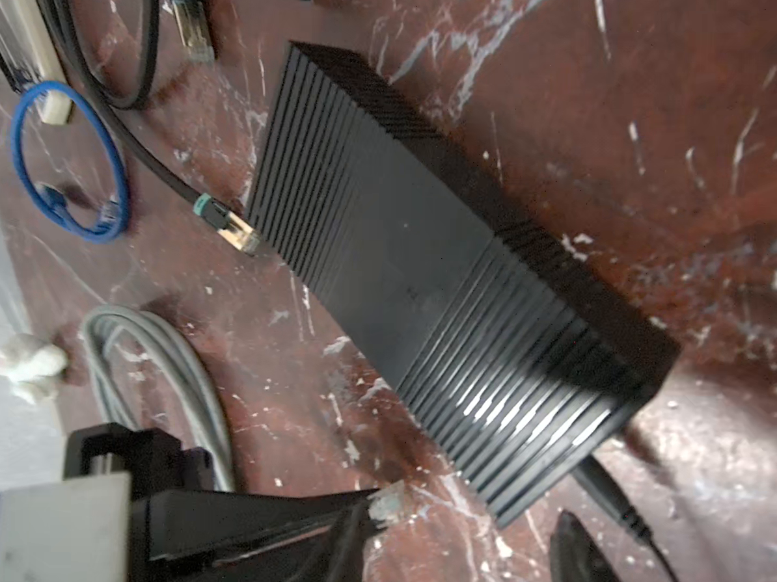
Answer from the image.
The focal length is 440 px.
### If columns are counted from the image's right edge, is the thin black power lead located at (620, 507)'s column number minus the plug located at (388, 504)'s negative or positive?
A) negative
B) positive
A

### Reading the image from right to left, which do you come to first, the thin black power lead located at (620, 507) or the plug located at (388, 504)?
A) the plug
B) the thin black power lead
B

### Rebuilding this photo as paper cutout layers, should the plug located at (388, 504) be placed in front of the thin black power lead located at (620, 507)?
A) no
B) yes
A

### Would a depth camera at this viewpoint give the thin black power lead located at (620, 507) a lesser depth reading than the plug located at (388, 504)?
A) yes
B) no
A

